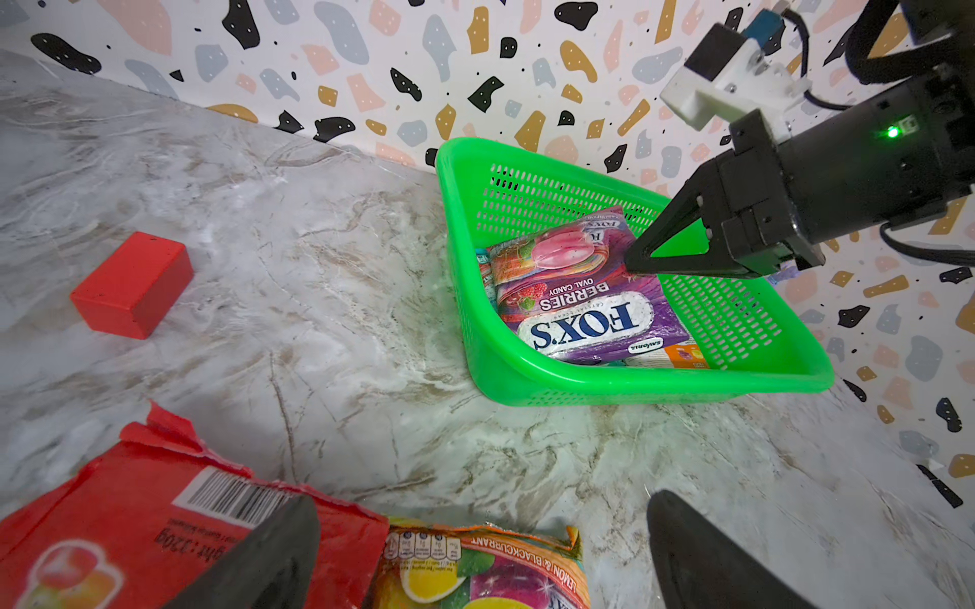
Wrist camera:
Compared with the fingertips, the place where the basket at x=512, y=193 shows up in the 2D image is higher.
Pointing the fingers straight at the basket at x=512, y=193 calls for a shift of 33 mm right and 33 mm up.
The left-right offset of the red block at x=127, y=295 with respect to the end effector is 201 mm left.
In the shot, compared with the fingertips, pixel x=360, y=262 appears higher.
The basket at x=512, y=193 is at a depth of 364 mm.
